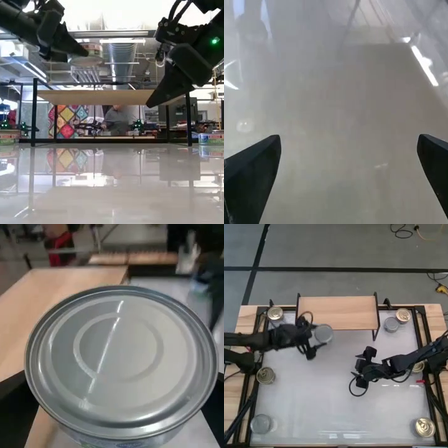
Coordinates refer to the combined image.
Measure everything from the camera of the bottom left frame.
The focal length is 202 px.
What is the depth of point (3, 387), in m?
0.076
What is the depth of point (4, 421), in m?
0.070
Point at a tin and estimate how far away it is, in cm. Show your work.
Location: (121, 362)
Edges: (60, 303), (182, 425)
Span in pixels = √((182 − 60)² + (425 − 303)²) = 173 px
Physical span ≈ 7.9 cm
Depth = focal length × physical span ÷ span in pixels = 202 × 7.9 ÷ 173 = 9.2 cm
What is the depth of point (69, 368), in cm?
8.7
